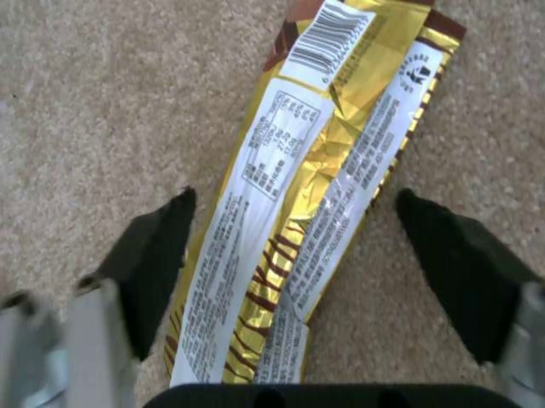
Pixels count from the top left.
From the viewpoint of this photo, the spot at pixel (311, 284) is 11.6 cm away.
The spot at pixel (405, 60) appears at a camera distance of 11.9 cm.
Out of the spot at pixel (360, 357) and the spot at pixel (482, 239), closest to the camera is the spot at pixel (482, 239).
